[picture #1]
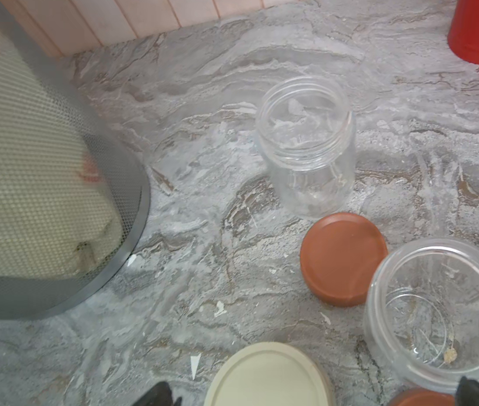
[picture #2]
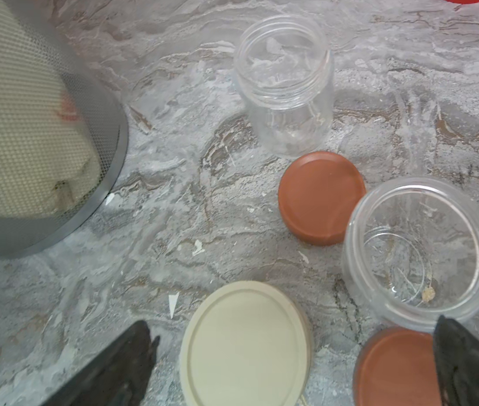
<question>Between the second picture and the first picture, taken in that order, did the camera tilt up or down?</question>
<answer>up</answer>
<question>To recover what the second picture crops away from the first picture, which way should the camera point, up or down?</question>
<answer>up</answer>
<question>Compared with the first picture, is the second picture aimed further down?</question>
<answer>yes</answer>
